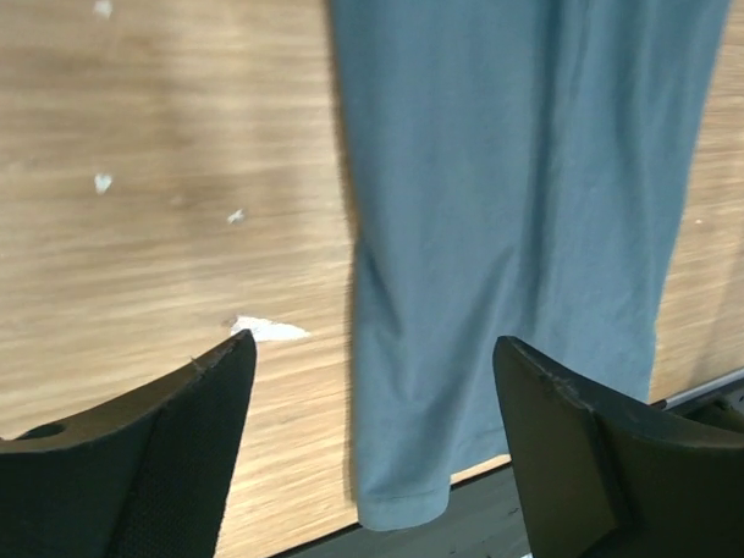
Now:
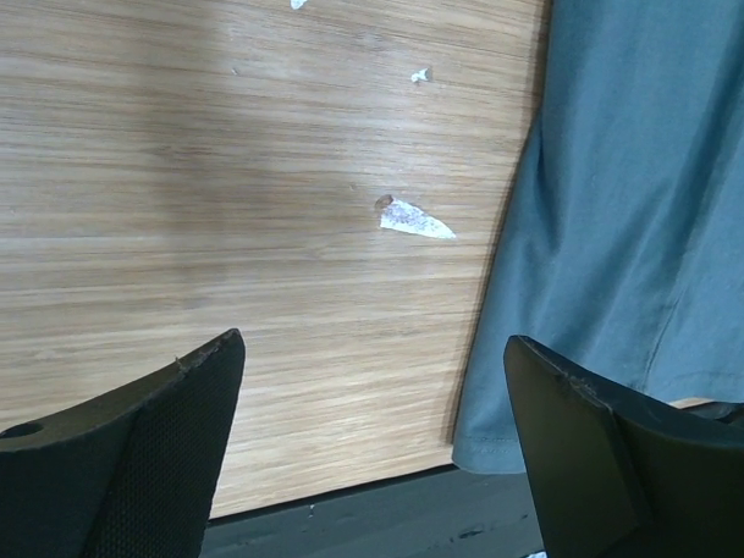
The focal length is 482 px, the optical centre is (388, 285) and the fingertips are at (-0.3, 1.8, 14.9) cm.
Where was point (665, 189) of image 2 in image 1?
[508, 255]
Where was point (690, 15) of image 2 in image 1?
[487, 115]
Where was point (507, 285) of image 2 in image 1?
[368, 366]
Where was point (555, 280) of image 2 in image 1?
[414, 354]
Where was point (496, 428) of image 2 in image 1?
[389, 489]
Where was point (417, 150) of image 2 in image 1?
[251, 274]
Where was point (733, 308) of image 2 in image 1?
[613, 336]
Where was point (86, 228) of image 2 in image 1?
out of view
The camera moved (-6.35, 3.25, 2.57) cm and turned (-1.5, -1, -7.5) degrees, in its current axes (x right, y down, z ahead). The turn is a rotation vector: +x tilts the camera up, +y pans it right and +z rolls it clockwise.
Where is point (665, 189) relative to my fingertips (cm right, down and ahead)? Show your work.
Same point in image 1: (508, 255)
Lens distortion: small
Without the rotation = (508, 255) rotated by (1.5, 1, 7.5) degrees = (521, 259)
Parallax in x = 521 - 665 = -144 px
Pixels from centre = 521 - 388 = 133 px
Depth = (focal length * move right - pixels from centre * move ahead) / parallax = (482 * (-6.35) - 133 * 2.57) / (-144) = (-3060.7 - 341.81) / (-144) = -3402.51 / (-144) = 23.6 cm
Right of the camera ≈ 13.7 cm
Down from the camera ≈ -4.8 cm
From the fingertips = (right, down, depth) - fingertips = (13.7, -4.8, 23.6) - (-0.3, 1.8, 14.9) = (14.0, -6.6, 8.7) cm
Between the fingers? no
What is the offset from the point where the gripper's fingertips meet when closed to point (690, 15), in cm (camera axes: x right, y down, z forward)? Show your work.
Same point in image 1: (487, 115)
Lens distortion: small
Without the rotation = (487, 115) rotated by (1.5, 1, 7.5) degrees = (519, 115)
Parallax in x = 519 - 690 = -171 px
Pixels from centre = 519 - 388 = 131 px
Depth = (focal length * move right - pixels from centre * move ahead) / parallax = (482 * (-6.35) - 131 * 2.57) / (-171) = (-3060.7 - 336.67) / (-171) = -3397.37 / (-171) = 19.9 cm
Right of the camera ≈ 12.7 cm
Down from the camera ≈ -11.4 cm
From the fingertips = (right, down, depth) - fingertips = (12.7, -11.4, 19.9) - (-0.3, 1.8, 14.9) = (13.0, -13.2, 5.0) cm
Between the fingers? no
